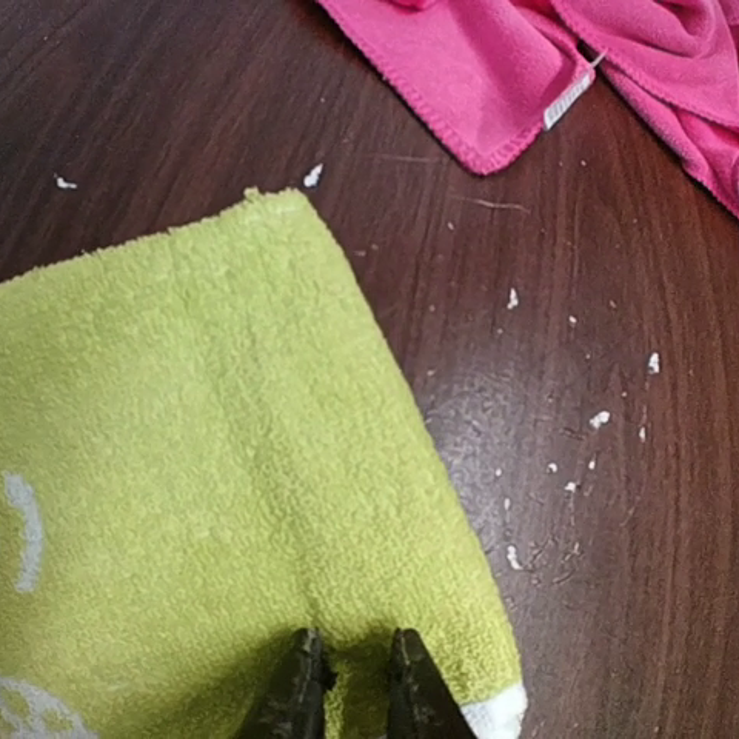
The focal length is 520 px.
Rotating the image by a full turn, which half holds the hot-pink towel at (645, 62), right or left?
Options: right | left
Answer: right
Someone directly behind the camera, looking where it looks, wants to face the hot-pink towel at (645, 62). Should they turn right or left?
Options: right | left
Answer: right
